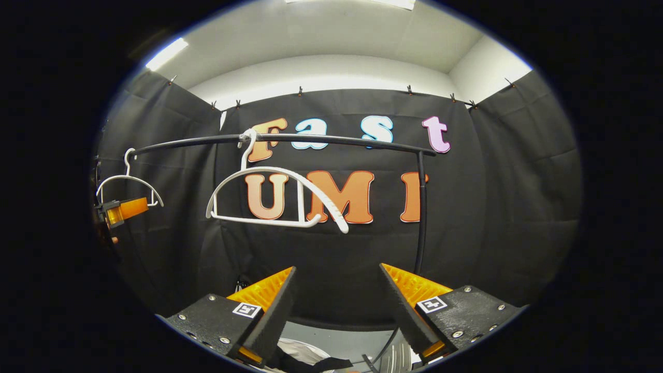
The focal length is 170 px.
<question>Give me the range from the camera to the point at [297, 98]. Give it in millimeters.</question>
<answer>1122 mm</answer>
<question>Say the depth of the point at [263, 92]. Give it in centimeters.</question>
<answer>122.1 cm</answer>
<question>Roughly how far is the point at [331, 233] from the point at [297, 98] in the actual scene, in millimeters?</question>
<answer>1172 mm</answer>
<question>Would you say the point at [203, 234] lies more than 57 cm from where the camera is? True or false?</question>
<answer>true</answer>
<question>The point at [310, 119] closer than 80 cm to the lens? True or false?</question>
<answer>false</answer>
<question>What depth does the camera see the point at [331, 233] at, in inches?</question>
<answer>36.3 in</answer>
